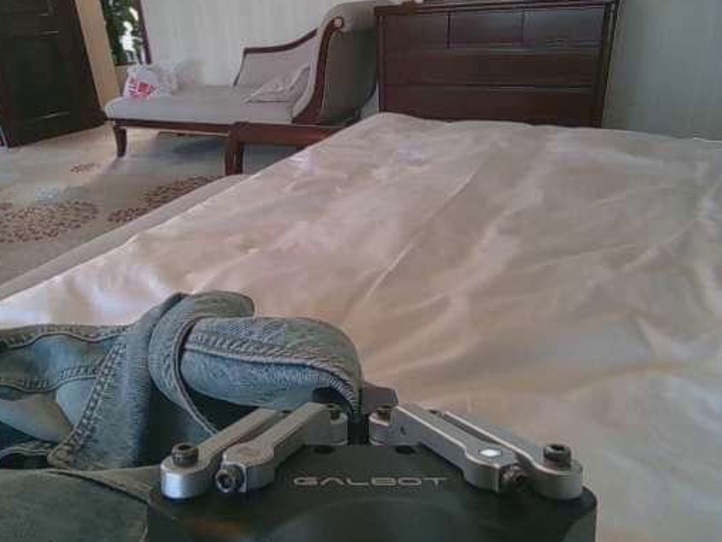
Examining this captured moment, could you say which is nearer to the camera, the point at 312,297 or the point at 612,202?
the point at 312,297

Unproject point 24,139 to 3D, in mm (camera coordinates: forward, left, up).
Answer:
(4297, 2725, 1067)

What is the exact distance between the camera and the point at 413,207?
0.925 m

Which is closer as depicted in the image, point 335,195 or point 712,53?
point 335,195

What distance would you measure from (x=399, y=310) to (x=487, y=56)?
2515 mm

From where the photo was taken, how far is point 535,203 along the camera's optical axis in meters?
0.958

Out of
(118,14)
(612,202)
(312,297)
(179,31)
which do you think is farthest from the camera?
(118,14)

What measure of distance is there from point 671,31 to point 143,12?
353.2cm

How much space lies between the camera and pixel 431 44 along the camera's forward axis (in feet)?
9.537

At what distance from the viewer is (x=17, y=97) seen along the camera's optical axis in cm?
419.8

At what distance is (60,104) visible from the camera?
453.2cm

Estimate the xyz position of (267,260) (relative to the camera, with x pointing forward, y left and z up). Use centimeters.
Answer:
(77.6, 13.2, 1.5)

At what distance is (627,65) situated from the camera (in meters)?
3.042

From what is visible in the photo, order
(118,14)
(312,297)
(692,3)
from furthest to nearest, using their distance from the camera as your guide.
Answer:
(118,14)
(692,3)
(312,297)

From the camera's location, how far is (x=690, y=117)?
3.031 m

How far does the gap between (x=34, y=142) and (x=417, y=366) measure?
481.9 cm

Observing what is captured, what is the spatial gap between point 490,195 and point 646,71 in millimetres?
2569

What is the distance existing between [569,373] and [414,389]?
0.151 meters

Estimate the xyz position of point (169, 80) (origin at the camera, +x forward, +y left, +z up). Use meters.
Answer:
(3.757, 1.330, 1.328)

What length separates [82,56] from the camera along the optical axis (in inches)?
183.32

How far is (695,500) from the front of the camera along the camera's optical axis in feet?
1.392

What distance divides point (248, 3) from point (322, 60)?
1.255 meters

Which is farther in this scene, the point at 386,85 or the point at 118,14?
the point at 118,14
